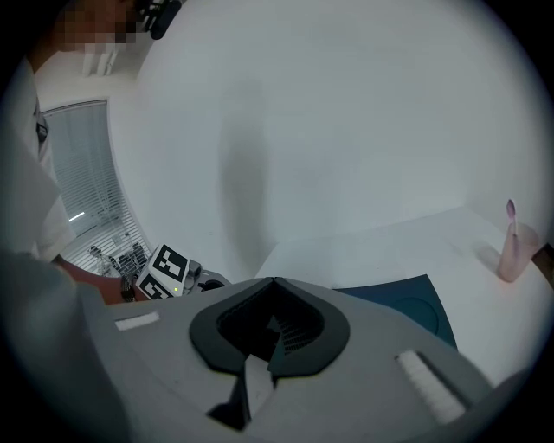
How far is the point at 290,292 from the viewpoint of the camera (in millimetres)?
81

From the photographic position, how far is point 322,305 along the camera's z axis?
0.205 feet

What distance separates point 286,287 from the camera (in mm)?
87

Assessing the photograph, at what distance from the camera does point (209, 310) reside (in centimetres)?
5.3

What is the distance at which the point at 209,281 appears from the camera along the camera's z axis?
22.3 cm

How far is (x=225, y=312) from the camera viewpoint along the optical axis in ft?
0.178
